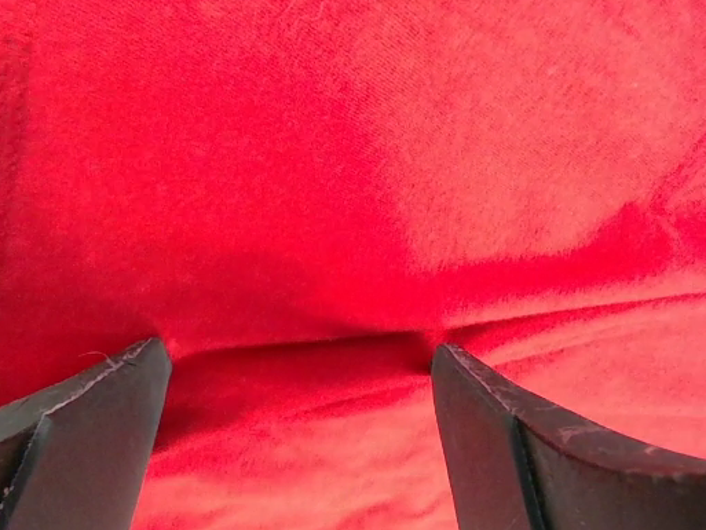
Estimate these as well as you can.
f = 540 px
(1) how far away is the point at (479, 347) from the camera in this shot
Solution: About 16.4 centimeters
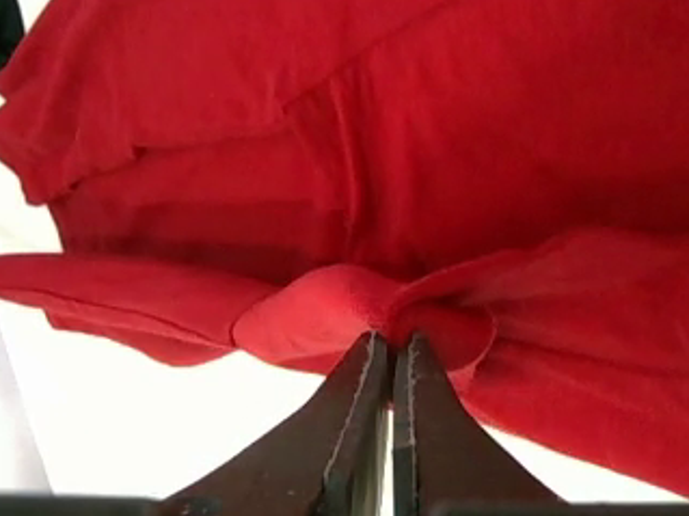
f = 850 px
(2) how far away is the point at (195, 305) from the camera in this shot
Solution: About 41.1 centimeters
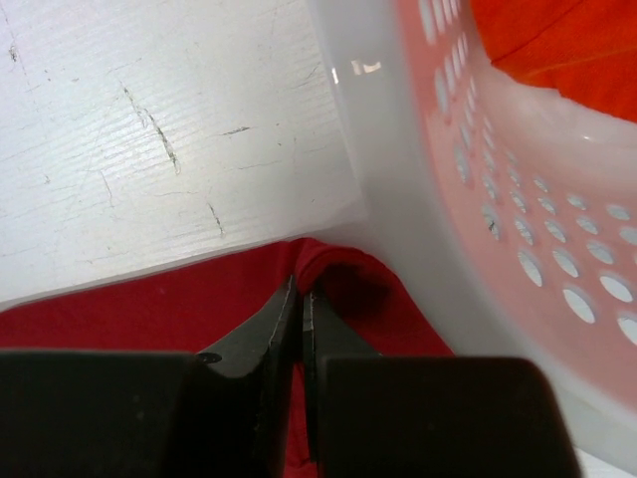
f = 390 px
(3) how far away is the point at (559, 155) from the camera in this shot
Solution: About 11.6 centimeters
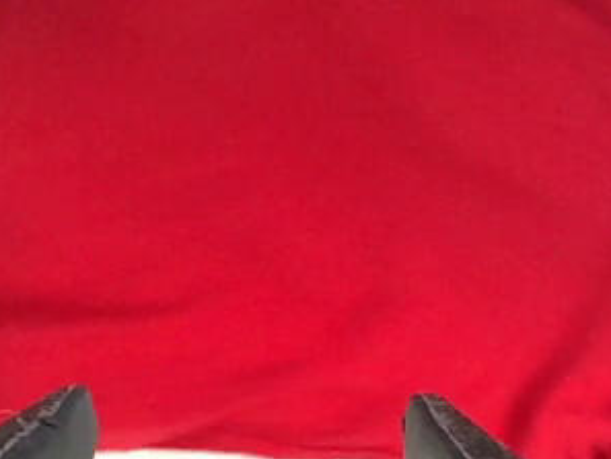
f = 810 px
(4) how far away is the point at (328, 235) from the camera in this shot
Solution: About 30.9 centimeters
